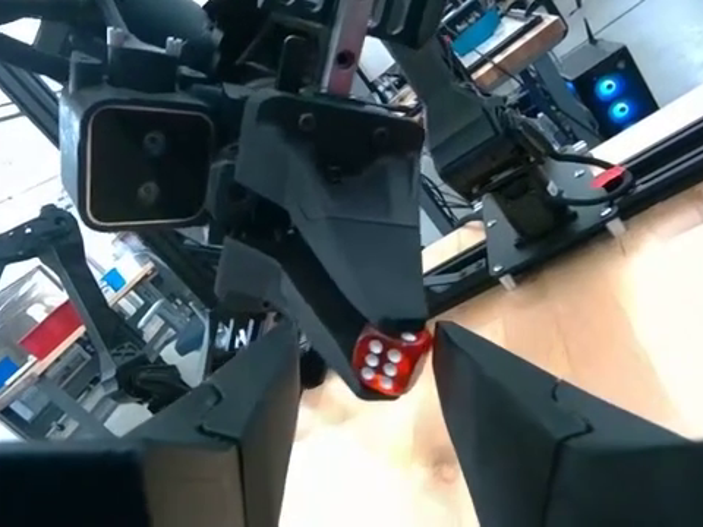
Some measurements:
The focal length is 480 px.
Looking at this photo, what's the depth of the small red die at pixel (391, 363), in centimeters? 11.3 cm.
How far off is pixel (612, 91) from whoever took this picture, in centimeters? 208.3 cm.
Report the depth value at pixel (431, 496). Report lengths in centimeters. 34.3 cm.
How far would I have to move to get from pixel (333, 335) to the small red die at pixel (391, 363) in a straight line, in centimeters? 2.5 cm.
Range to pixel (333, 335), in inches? 5.2 in.
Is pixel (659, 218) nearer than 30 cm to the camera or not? No.
